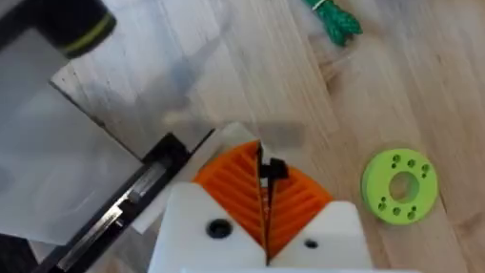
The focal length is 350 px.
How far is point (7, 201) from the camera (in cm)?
13.0
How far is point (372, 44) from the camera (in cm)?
40.9
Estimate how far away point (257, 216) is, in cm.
15.8
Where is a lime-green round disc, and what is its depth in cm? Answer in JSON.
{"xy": [403, 211], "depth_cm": 40.1}
